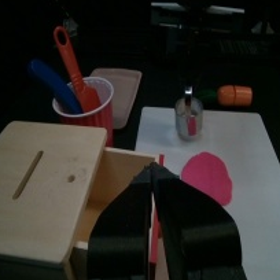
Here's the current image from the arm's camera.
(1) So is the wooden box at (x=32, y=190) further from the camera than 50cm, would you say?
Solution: no
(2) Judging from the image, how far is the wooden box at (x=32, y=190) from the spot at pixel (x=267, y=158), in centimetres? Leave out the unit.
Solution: 40.5
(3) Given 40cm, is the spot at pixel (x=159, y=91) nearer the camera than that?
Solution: no
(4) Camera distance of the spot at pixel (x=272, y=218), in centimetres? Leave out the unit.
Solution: 32.9
